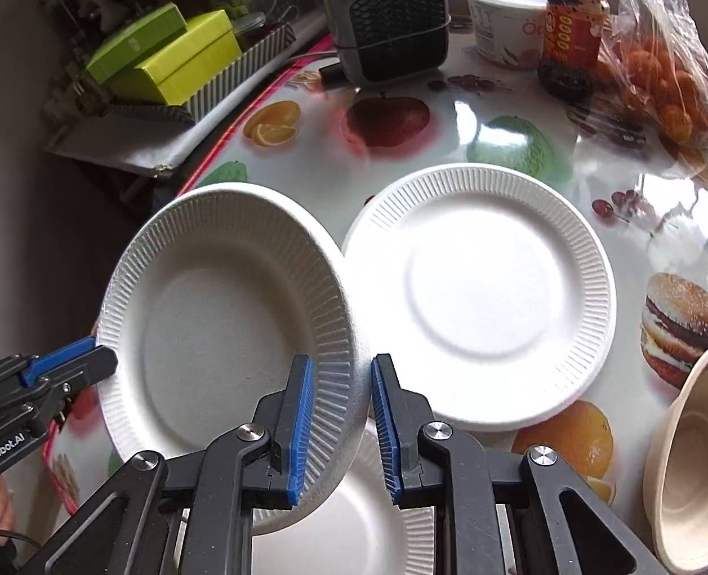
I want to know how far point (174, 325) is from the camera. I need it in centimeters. roughly 16.8 cm
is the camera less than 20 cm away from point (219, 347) yes
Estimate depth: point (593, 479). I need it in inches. roughly 5.5 in
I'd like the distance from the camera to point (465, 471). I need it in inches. roughly 2.6 in
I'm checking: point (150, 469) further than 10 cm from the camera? no
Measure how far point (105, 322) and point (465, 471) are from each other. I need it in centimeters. roughly 20.2 cm
